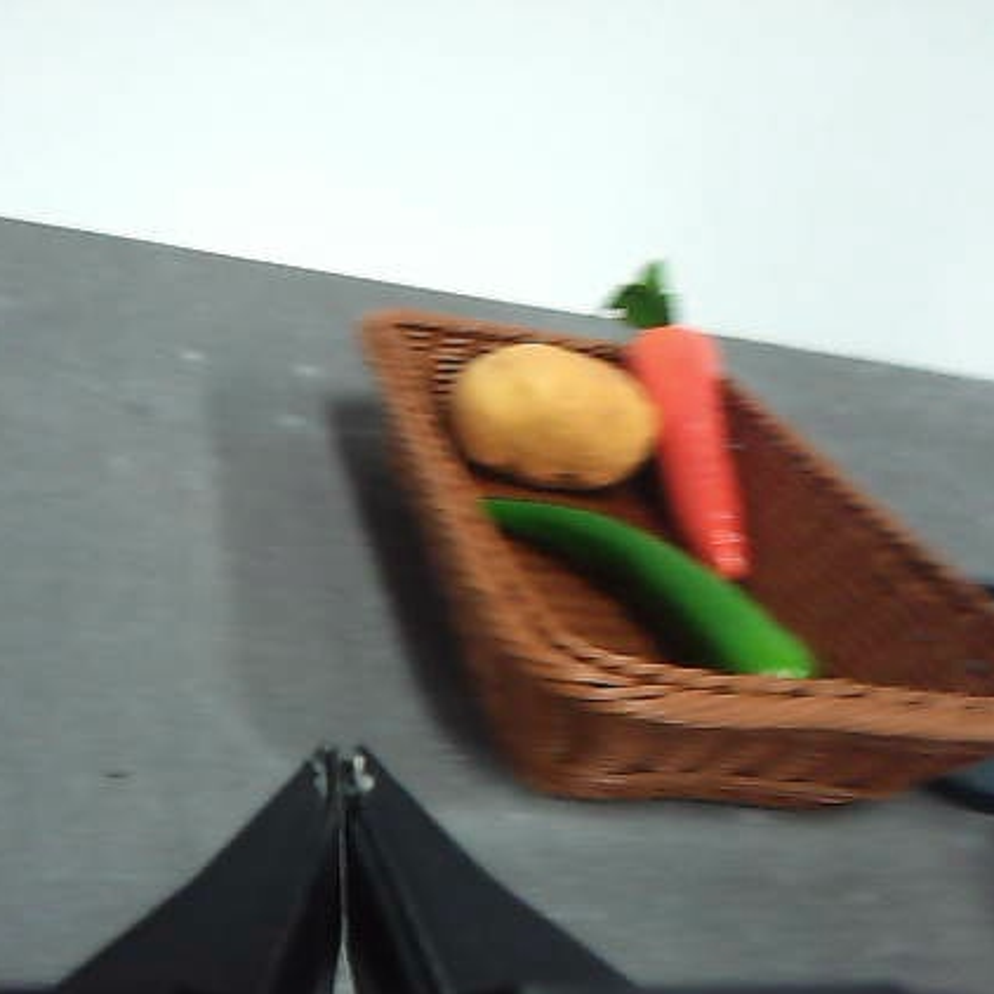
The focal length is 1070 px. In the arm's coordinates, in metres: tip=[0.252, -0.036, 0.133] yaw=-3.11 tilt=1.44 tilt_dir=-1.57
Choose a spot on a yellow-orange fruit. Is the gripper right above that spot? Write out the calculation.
Yellow-orange fruit: at (554, 413)
Spot straight below the gripper: below the image
Offset right in the image: about 0.104 m
Offset up in the image: about 0.331 m
Image right, in the arm's axes = (cos(yaw), sin(yaw)) = (cos(-3.11), sin(-3.11)) = (-1.000, -0.032)
Image up, in the arm's axes = (-sin(yaw), cos(yaw)) = (0.032, -1.000)
Move = offset right * image right + offset up * image up = 0.104 * (-1.000, -0.032) + 0.331 * (0.032, -1.000) = (-0.093, -0.334) m
Target = tip + move = (0.252, -0.036) + (-0.093, -0.334) = (0.159, -0.370) m
Length of the move = sqrt((-0.093)^2 + (-0.334)^2) = 0.347 m
Lined up (within 0.02 m)? 0.347 >= 0.02, so no
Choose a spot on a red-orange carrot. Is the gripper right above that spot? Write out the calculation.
Red-orange carrot: at (691, 434)
Spot straight below the gripper: below the image
Offset right in the image: about 0.168 m
Offset up in the image: about 0.340 m
Image right, in the arm's axes = (cos(yaw), sin(yaw)) = (cos(-3.11), sin(-3.11)) = (-1.000, -0.032)
Image up, in the arm's axes = (-sin(yaw), cos(yaw)) = (0.032, -1.000)
Move = offset right * image right + offset up * image up = 0.168 * (-1.000, -0.032) + 0.340 * (0.032, -1.000) = (-0.157, -0.345) m
Target = tip + move = (0.252, -0.036) + (-0.157, -0.345) = (0.095, -0.381) m
Length of the move = sqrt((-0.157)^2 + (-0.345)^2) = 0.379 m
Lined up (within 0.02 m)? 0.379 >= 0.02, so no
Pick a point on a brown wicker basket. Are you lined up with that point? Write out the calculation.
Brown wicker basket: at (891, 710)
Spot straight below the gripper: below the image
Offset right in the image: about 0.164 m
Offset up in the image: about 0.136 m
Image right, in the arm's axes = (cos(yaw), sin(yaw)) = (cos(-3.11), sin(-3.11)) = (-1.000, -0.032)
Image up, in the arm's axes = (-sin(yaw), cos(yaw)) = (0.032, -1.000)
Move = offset right * image right + offset up * image up = 0.164 * (-1.000, -0.032) + 0.136 * (0.032, -1.000) = (-0.160, -0.141) m
Target = tip + move = (0.252, -0.036) + (-0.160, -0.141) = (0.092, -0.177) m
Length of the move = sqrt((-0.160)^2 + (-0.141)^2) = 0.213 m
Lined up (within 0.02 m)? 0.213 >= 0.02, so no
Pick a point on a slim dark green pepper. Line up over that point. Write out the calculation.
Slim dark green pepper: at (655, 592)
Spot straight below the gripper: below the image
Offset right in the image: about 0.133 m
Offset up in the image: about 0.232 m
Image right, in the arm's axes = (cos(yaw), sin(yaw)) = (cos(-3.11), sin(-3.11)) = (-1.000, -0.032)
Image up, in the arm's axes = (-sin(yaw), cos(yaw)) = (0.032, -1.000)
Move = offset right * image right + offset up * image up = 0.133 * (-1.000, -0.032) + 0.232 * (0.032, -1.000) = (-0.126, -0.236) m
Target = tip + move = (0.252, -0.036) + (-0.126, -0.236) = (0.126, -0.272) m
Length of the move = sqrt((-0.126)^2 + (-0.236)^2) = 0.268 m
Lined up to begin with (within 0.02 m)? 0.268 >= 0.02, so no
